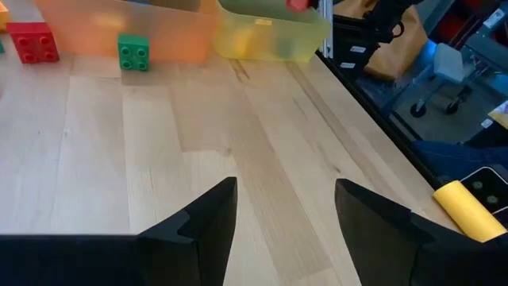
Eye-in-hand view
Sliding the camera sideways to centre the green block at pixel (132, 44), which way should it move, right or left?
[a] right [b] left

b

Panning a tight window horizontally from the green block at pixel (132, 44) toward the red block at pixel (30, 34): is that a pan to the right or left?
[a] left [b] right

a

If I rotate the picture 270 degrees clockwise, is the gripper below or above the red block at pixel (30, 34)?
[a] above [b] below

a

For the translucent orange bin at pixel (87, 22) to come early in a sideways sweep across the picture, which side should the sweep start on, left or right?
[a] left [b] right

a

